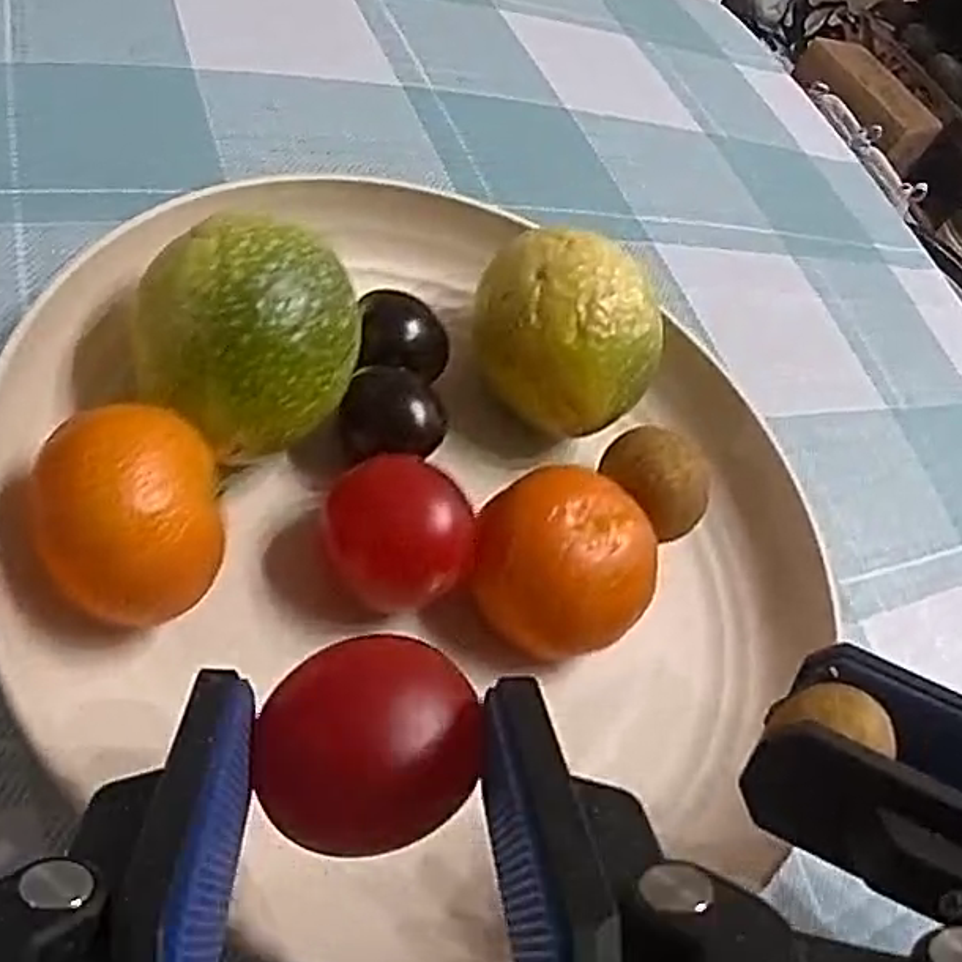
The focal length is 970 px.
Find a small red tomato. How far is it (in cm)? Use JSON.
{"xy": [398, 533], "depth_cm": 20.3}
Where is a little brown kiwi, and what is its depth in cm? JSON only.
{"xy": [655, 481], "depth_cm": 24.0}
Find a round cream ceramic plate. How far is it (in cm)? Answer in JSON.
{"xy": [726, 726], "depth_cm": 23.0}
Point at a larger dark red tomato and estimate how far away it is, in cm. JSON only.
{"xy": [366, 742], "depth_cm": 11.7}
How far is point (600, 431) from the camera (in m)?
0.249
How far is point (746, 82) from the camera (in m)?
0.494
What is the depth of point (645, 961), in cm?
7.2
